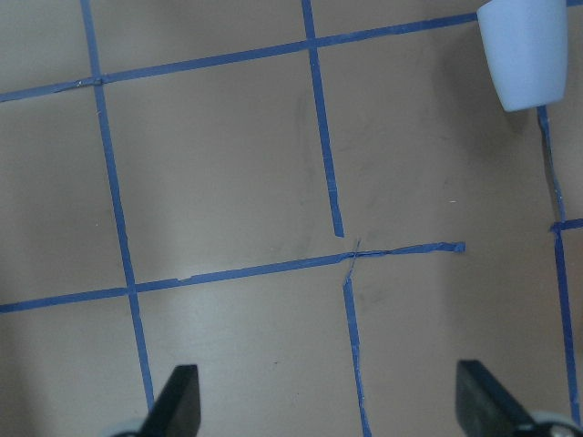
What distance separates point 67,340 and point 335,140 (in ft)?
1.259

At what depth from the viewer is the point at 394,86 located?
18.20 inches

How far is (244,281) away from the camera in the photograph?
479 millimetres

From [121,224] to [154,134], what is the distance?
0.109 meters

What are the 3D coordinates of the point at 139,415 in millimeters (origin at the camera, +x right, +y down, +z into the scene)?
(-178, 228, 492)

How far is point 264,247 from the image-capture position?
0.476 metres

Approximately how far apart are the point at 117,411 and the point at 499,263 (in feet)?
1.538

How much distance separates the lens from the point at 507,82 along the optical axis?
415mm

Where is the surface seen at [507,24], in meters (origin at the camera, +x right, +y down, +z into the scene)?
(0.205, -0.187, 0.400)

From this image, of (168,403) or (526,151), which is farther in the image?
(526,151)

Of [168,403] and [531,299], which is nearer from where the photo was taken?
[168,403]

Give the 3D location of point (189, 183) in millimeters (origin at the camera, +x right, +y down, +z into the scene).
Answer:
(-116, -41, 475)

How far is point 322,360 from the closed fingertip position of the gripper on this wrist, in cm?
33.7

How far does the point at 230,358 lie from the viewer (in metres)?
0.484

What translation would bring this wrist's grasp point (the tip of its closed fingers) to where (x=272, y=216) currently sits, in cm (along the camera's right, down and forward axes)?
(-3.4, -6.2, 31.3)

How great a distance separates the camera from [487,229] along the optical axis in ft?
1.531

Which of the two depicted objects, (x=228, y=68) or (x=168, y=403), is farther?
(x=228, y=68)

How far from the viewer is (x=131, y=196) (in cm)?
47.8

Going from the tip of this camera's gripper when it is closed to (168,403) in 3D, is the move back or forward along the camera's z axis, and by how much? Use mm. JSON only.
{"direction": "back", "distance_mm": 41}

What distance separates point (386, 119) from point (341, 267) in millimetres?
171

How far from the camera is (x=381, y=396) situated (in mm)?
481

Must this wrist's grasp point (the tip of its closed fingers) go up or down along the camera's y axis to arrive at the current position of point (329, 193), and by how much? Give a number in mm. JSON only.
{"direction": "up", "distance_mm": 87}

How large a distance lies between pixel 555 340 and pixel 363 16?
41.6 cm

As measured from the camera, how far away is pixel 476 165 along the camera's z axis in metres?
0.464

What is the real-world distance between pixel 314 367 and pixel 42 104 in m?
0.429
